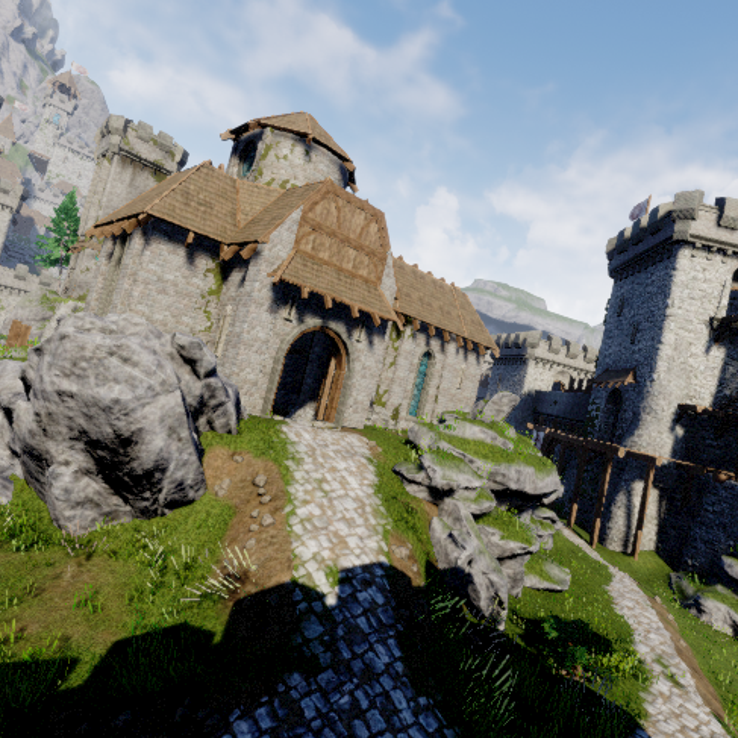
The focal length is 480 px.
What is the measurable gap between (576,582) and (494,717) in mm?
11789

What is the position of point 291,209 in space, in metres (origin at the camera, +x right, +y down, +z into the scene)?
(-2.76, -5.82, 17.64)

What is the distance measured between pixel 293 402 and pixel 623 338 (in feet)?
81.9

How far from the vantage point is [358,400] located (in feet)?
67.7

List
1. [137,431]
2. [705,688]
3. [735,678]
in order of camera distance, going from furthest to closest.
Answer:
[735,678]
[705,688]
[137,431]

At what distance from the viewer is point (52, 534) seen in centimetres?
1298

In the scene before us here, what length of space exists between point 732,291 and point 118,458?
42.5 m

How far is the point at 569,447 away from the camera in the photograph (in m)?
39.3

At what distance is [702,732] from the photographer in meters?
11.1

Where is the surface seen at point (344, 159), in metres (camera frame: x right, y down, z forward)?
(-1.07, -9.74, 22.25)

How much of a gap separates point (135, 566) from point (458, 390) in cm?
2127

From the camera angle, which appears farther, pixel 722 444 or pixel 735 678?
pixel 722 444

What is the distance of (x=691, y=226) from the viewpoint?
29.4 metres

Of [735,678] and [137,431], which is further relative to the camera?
[735,678]

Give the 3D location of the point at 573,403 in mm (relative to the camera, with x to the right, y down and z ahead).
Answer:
(20259, 3369, 46690)

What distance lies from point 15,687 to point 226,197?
16.5 m

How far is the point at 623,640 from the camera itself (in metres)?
15.0

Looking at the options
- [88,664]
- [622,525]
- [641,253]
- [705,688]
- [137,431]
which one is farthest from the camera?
[641,253]

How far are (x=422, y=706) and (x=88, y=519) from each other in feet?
30.4

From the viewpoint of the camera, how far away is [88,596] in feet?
36.1

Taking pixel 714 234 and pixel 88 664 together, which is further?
pixel 714 234

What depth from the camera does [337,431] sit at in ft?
64.3

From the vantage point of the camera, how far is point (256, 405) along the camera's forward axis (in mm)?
17649
